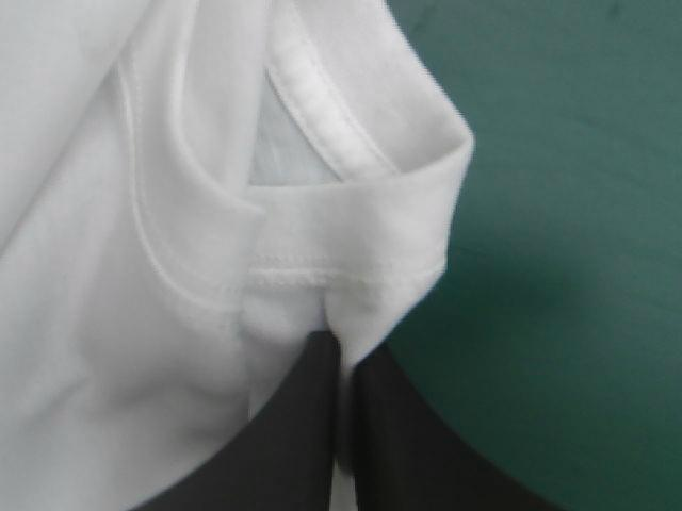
**Question:** how far away is the T-shirt at <161, 266> from the camera in this shot
**Answer:** 0.108 m

**Question:** What's the distance to the spot at <442, 472> from the camera position?
**Answer:** 0.068 m

**Question:** Distance of the spot at <526, 117> from camera < 0.2 m? (Y/N)
**Answer:** Y

**Question:** What's the distance from my viewpoint to the spot at <561, 141>?
**Answer:** 0.100 m

**Question:** Now determine: the spot at <241, 395> or the spot at <643, 98>, which is farther from the camera?
**Answer:** the spot at <241, 395>

**Question:** distance camera the spot at <541, 196>
**Answer:** 0.103 m

**Question:** the depth at the spot at <270, 48>?
**Answer:** 0.096 m

